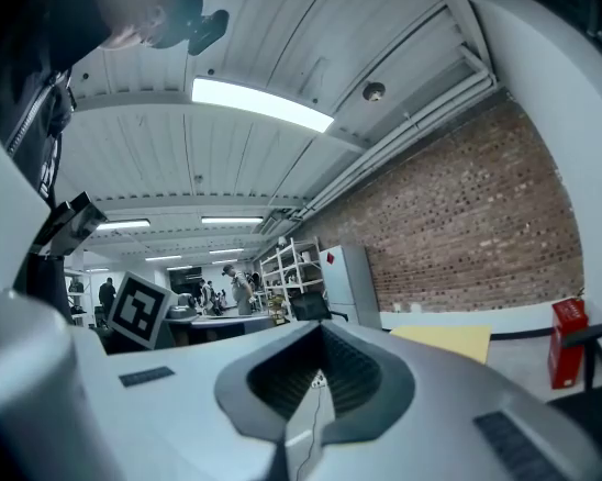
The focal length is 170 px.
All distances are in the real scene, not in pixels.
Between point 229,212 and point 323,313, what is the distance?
114.56 inches

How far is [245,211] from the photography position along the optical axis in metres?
3.705

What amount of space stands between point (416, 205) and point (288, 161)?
6.193ft

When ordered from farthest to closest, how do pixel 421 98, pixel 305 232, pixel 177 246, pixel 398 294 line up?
pixel 177 246 → pixel 305 232 → pixel 398 294 → pixel 421 98

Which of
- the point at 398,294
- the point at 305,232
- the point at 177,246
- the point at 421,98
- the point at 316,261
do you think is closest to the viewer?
the point at 421,98

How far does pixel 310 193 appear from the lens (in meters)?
3.460

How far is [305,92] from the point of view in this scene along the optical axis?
1.272 m

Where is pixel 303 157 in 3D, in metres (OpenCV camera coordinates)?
(0.020, -1.219, 2.286)

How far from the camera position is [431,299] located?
63.01 inches

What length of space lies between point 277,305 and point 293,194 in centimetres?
334.5

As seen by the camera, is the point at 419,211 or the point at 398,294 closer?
the point at 419,211

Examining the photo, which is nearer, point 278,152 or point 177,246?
point 278,152

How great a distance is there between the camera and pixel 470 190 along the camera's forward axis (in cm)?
113.9

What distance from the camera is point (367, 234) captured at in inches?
96.24

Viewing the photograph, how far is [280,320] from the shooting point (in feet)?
14.307

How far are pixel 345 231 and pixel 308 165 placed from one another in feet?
4.257

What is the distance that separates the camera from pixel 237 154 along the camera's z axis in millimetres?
1991

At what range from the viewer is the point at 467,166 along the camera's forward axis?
44.31 inches

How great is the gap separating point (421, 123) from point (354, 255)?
6.111 feet

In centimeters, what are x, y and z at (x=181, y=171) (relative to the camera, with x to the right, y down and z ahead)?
(-170.3, -94.7, 202.5)

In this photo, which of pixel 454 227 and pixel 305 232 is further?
pixel 305 232

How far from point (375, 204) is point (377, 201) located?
0.207 feet

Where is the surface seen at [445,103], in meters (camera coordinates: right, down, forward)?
(1.367, -1.361, 0.964)
